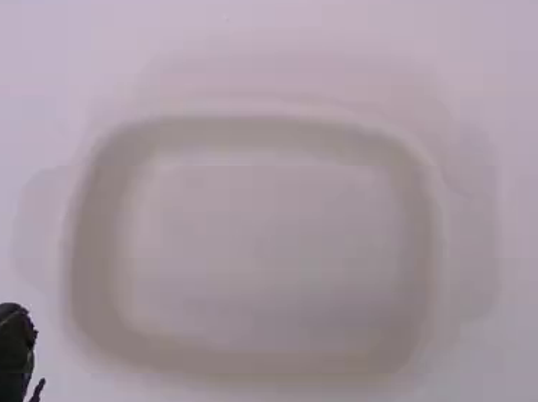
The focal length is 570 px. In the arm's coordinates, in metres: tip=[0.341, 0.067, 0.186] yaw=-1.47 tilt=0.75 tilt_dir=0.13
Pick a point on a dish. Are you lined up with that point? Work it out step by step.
Dish: at (258, 242)
Going straight down, the gripper lands at: (318, 311)
Offset right in the image ≈ -0.032 m
Offset up in the image ≈ 0.036 m
Image right, in the arm's axes = (cos(yaw), sin(yaw)) = (cos(-1.47), sin(-1.47)) = (0.101, -0.995)
Image up, in the arm's axes = (-sin(yaw), cos(yaw)) = (0.995, 0.101)
Move = offset right × image right + offset up × image up = -0.032 × (0.101, -0.995) + 0.036 × (0.995, 0.101) = (0.033, 0.035) m
New position = tip + move = (0.341, 0.067) + (0.033, 0.035) = (0.374, 0.102) m
Distance to move = √(0.033² + 0.035²) = 0.048 m
Lined up (within 0.02 m)? 0.048 ≥ 0.02, so no
